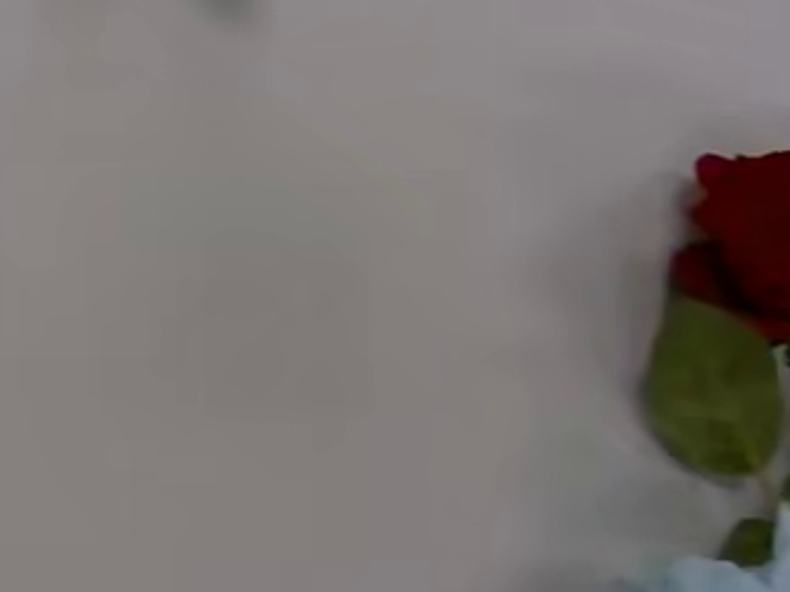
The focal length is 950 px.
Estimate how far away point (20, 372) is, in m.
0.277
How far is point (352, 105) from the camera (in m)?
0.316
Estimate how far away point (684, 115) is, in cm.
35.3
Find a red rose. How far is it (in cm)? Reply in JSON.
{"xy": [783, 246], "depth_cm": 29.9}
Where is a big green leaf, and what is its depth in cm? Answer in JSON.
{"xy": [711, 391], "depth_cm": 31.8}
